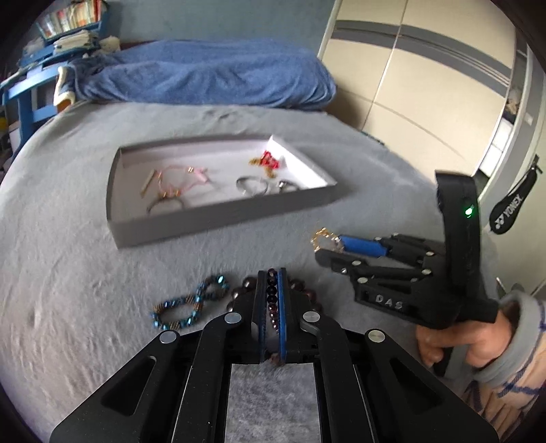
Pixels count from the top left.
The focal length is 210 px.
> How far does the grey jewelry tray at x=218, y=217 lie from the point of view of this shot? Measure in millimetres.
I'd say 212 mm.
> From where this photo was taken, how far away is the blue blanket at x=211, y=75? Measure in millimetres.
The camera is 711 mm from the blue blanket at x=211, y=75.
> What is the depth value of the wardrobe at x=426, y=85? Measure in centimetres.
I'd estimate 84.2 cm.
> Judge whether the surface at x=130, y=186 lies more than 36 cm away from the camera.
no
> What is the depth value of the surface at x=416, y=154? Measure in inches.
42.3 in or so.
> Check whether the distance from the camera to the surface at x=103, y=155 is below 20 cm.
no
